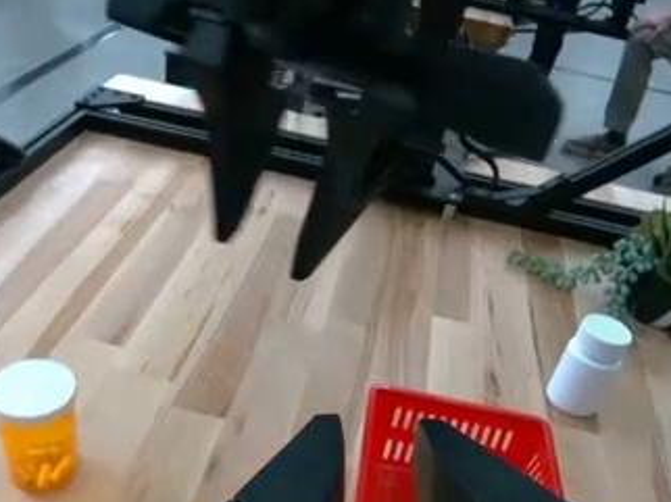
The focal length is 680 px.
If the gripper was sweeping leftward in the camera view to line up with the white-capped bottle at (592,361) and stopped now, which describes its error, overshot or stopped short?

overshot

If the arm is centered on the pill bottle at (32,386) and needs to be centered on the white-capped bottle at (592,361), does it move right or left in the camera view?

right

